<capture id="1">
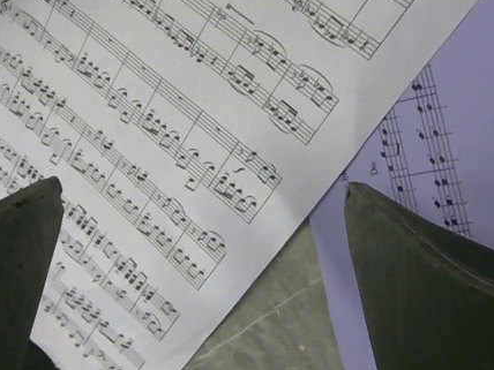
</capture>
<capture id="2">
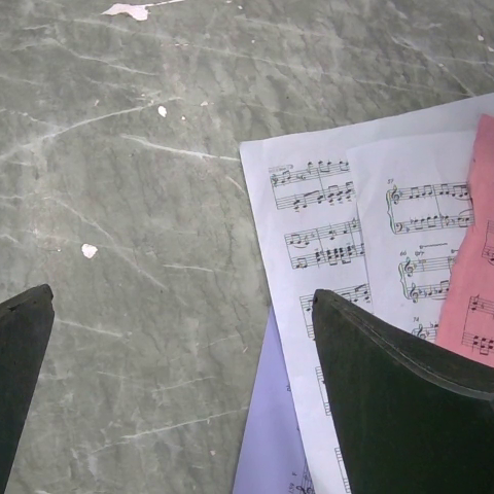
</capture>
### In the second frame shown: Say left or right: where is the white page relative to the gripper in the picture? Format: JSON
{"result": "right"}

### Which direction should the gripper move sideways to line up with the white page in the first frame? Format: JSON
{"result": "left"}

